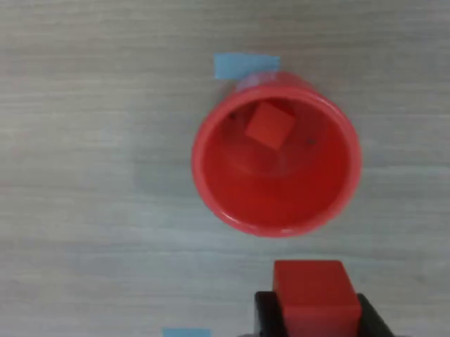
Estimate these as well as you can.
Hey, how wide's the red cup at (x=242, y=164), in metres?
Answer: approx. 0.095 m
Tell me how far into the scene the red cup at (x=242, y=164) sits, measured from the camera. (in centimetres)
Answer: approx. 31.9 cm
